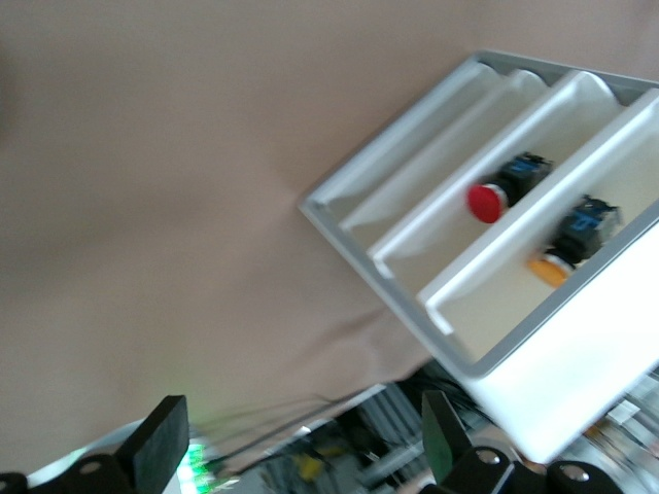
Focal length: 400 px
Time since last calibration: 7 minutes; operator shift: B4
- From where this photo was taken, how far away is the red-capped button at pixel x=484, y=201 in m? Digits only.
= 0.358
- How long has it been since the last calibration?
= It has been 7 minutes since the last calibration.
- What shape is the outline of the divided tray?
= Rectangular
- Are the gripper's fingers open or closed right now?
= Open, with a wide gap
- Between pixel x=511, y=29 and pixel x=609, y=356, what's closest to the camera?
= pixel x=609, y=356
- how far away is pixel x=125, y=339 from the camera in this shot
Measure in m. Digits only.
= 0.467
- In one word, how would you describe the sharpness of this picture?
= Blurry
